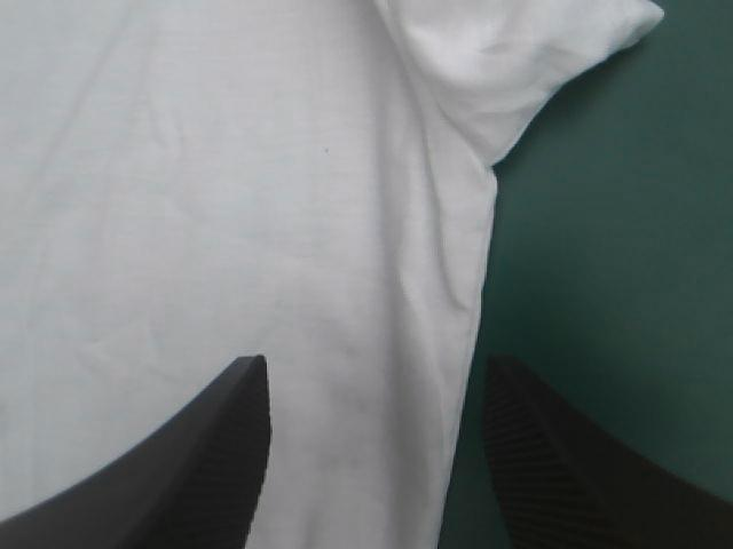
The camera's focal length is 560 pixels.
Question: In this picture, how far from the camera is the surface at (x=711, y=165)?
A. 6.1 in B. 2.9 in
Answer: A. 6.1 in

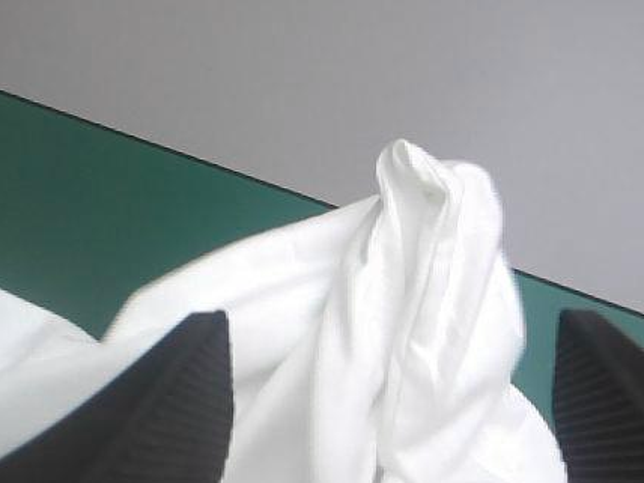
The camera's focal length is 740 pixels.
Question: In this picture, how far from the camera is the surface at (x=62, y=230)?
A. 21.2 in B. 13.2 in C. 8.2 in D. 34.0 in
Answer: B. 13.2 in

